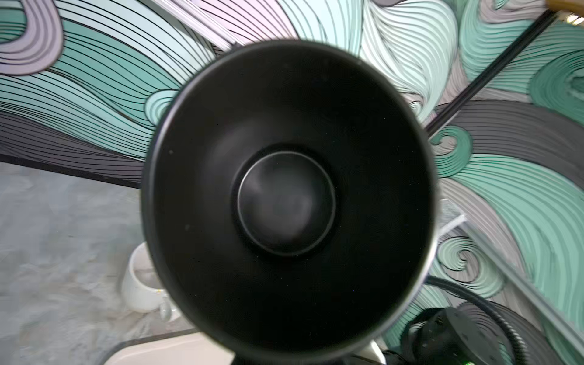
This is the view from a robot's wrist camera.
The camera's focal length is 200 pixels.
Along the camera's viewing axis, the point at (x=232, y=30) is 0.396 m out.
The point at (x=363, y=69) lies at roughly 0.063 m from the camera.
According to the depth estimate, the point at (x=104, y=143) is 0.455 m from the camera.
